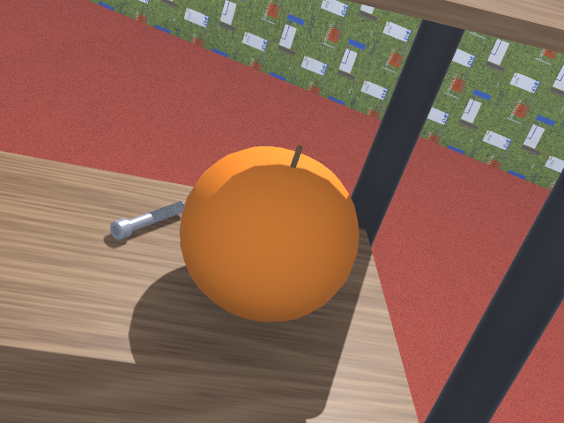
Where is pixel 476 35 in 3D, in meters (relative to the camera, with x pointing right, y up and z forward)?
(0.695, 0.629, 3.303)

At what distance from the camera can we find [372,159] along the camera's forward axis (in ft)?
1.599

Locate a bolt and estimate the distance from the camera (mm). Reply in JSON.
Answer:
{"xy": [144, 220], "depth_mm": 445}

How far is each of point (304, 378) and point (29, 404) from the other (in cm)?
11.7

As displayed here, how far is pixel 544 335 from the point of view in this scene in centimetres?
273.0

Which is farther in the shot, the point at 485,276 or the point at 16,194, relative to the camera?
the point at 485,276

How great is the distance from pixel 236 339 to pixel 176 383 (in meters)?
0.041

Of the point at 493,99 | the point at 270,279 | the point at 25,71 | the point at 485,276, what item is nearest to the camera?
the point at 270,279

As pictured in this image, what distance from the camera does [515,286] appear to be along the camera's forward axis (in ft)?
1.040

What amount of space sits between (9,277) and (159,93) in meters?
2.892

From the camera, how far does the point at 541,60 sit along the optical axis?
3277 mm

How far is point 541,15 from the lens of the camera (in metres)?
0.271

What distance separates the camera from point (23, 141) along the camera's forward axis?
9.077 ft

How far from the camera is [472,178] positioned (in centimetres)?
340.0

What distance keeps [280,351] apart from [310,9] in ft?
10.288

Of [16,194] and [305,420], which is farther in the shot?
[16,194]

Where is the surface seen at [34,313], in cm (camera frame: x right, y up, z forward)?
(-10.3, -4.2, 38.3)

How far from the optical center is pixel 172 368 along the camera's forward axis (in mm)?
380
